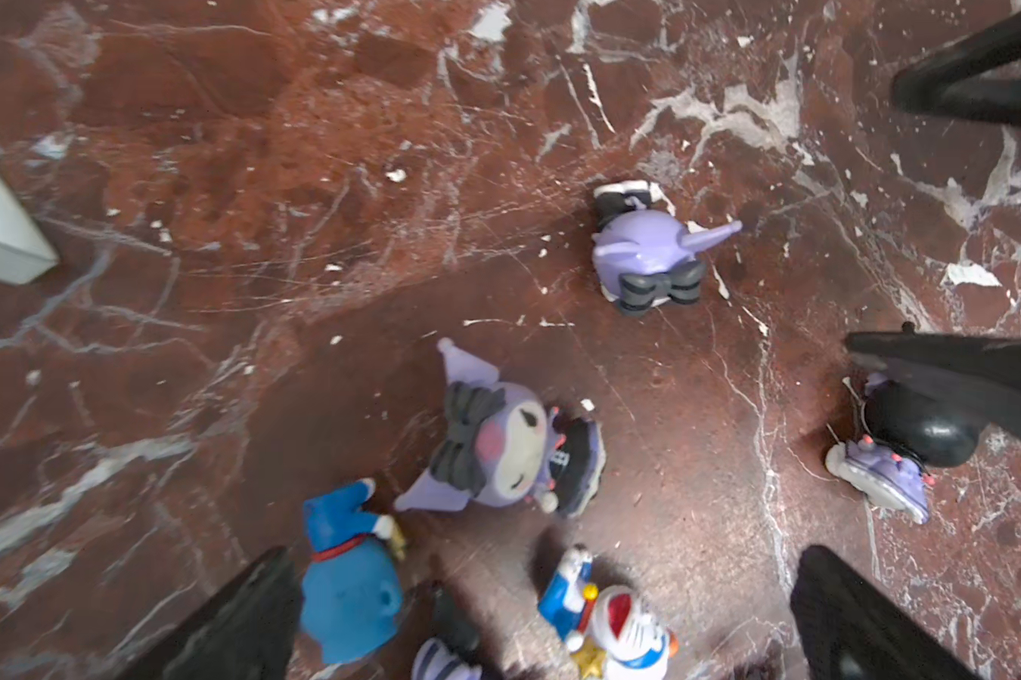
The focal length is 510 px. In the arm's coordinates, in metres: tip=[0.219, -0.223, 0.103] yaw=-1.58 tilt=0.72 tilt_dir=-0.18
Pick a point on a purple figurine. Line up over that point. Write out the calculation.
Purple figurine: at (647, 248)
Where the gripper would land: (508, 512)
Offset right in the image ≈ 0.045 m
Offset up in the image ≈ 0.079 m
Image right, in the arm's axes = (cos(yaw), sin(yaw)) = (cos(-1.58), sin(-1.58)) = (-0.009, -1.000)
Image up, in the arm's axes = (-sin(yaw), cos(yaw)) = (1.000, -0.009)
Move = offset right * image right + offset up * image up = 0.045 * (-0.009, -1.000) + 0.079 * (1.000, -0.009) = (0.079, -0.046) m
Target = tip + move = (0.219, -0.223) + (0.079, -0.046) = (0.298, -0.269) m
Distance to move = sqrt(0.079^2 + (-0.046)^2) = 0.091 m
Lined up already (within 0.02 m)? 0.091 >= 0.02, so no
